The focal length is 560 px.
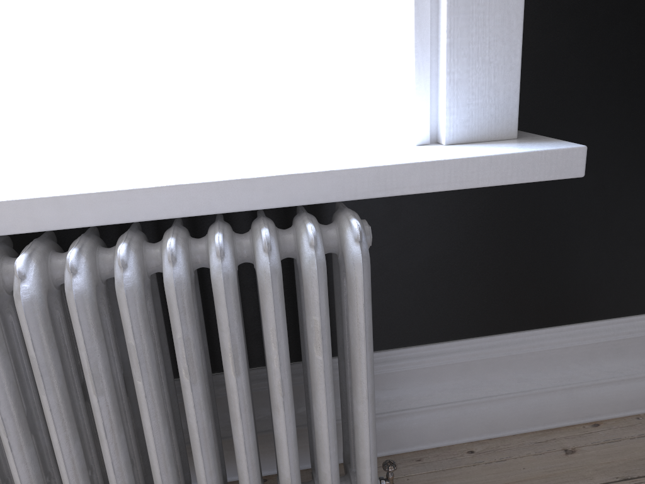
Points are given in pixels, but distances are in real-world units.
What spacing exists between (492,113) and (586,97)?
1.15ft

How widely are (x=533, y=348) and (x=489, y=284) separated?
252 mm

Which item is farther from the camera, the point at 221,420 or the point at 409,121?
the point at 221,420

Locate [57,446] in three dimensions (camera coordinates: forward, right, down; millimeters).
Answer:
(1082, -514, 374)

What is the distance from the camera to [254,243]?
108 cm

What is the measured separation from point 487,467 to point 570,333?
0.46 metres

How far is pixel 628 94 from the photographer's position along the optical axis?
4.78 ft

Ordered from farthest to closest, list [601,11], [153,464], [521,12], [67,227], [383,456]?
[383,456], [601,11], [521,12], [153,464], [67,227]

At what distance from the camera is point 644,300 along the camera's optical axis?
5.50 feet

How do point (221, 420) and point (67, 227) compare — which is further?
point (221, 420)

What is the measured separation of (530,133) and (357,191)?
0.54 metres

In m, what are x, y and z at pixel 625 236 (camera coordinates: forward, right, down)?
(1.59, 0.86, -0.05)

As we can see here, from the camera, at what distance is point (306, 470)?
161 centimetres

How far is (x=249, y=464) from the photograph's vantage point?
3.83 ft

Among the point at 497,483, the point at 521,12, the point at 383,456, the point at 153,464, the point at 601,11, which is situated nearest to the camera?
the point at 153,464

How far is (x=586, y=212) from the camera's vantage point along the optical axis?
155 cm

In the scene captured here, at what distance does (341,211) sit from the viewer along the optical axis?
115 centimetres

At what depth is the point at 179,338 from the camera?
1052 mm

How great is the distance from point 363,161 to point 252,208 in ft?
0.82

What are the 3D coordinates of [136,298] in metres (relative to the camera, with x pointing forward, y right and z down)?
(1.02, -0.34, 0.08)

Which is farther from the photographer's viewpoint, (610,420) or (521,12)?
(610,420)

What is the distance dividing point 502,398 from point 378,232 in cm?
66

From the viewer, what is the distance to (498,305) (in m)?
1.60
